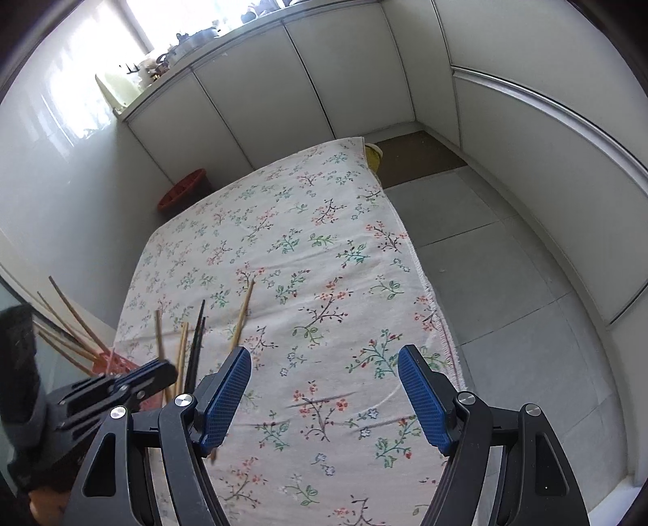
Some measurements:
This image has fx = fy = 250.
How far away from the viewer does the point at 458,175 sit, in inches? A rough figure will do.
30 inches
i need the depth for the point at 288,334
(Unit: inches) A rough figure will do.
10 inches
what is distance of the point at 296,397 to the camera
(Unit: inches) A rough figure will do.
9 inches
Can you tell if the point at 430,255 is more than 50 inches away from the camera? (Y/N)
N
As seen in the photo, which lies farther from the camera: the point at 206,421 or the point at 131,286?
the point at 131,286
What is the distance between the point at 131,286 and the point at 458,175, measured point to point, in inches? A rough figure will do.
43 inches
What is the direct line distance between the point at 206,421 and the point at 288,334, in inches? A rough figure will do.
8 inches
